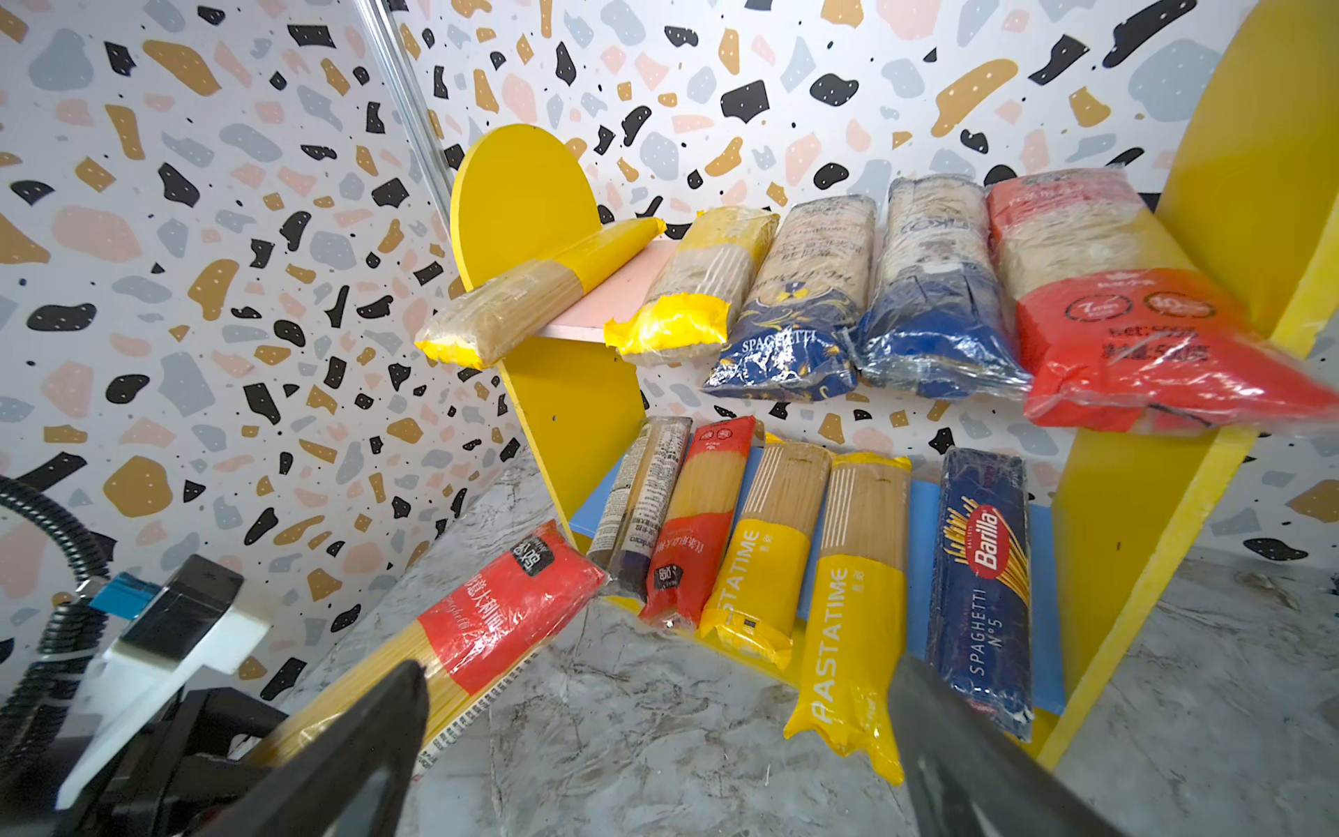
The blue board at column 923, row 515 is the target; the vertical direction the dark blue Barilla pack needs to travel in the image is up.
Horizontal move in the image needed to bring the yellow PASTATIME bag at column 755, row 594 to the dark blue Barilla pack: right.
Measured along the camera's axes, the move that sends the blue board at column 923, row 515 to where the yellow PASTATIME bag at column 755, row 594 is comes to 19.0 cm to the left, 5.3 cm down and 6.7 cm back.
